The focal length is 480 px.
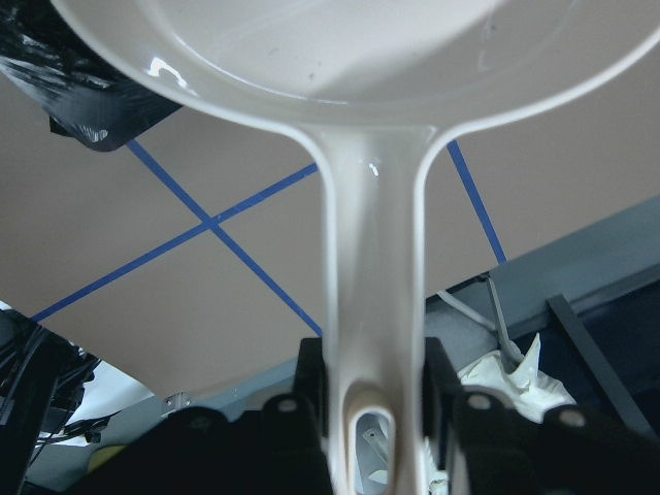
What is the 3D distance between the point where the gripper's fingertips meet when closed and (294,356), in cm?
48.2

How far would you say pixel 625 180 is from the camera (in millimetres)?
509

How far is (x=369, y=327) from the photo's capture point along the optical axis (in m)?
0.147

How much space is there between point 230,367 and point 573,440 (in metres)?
0.564

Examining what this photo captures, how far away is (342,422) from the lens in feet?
0.465

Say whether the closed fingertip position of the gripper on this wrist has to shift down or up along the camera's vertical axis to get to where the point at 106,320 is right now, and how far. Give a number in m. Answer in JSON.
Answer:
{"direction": "down", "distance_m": 0.042}

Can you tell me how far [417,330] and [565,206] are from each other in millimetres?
445

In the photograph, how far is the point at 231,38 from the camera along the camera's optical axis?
0.191 m

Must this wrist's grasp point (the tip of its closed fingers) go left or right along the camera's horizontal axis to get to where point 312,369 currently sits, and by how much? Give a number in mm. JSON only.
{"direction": "left", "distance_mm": 18}

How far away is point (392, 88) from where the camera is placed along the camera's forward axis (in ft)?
0.642

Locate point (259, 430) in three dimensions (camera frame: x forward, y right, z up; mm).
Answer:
(100, -16, -38)

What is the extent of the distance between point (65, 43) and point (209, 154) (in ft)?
0.557

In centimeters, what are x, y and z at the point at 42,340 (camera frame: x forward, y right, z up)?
(61.6, -37.9, -12.1)

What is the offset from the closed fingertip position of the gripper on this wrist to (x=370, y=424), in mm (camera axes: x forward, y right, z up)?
(-11, -1, -16)

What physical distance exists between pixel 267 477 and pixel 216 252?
1.405 feet

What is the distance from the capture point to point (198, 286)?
1.697ft

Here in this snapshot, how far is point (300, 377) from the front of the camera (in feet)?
0.414

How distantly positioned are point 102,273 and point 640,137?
55.4 centimetres

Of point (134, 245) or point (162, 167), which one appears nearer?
point (162, 167)

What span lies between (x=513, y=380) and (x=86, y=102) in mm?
1127

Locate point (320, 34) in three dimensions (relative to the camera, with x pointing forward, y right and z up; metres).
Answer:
(0.193, -0.007, 0.085)

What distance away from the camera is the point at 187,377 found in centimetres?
62.2

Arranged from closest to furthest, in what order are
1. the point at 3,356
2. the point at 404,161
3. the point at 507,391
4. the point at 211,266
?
1. the point at 404,161
2. the point at 211,266
3. the point at 3,356
4. the point at 507,391

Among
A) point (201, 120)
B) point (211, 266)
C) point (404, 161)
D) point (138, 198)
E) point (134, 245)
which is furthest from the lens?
point (211, 266)

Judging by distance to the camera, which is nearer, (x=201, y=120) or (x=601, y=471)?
(x=601, y=471)

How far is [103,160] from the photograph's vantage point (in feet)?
1.332

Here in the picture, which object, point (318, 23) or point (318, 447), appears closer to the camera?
point (318, 447)
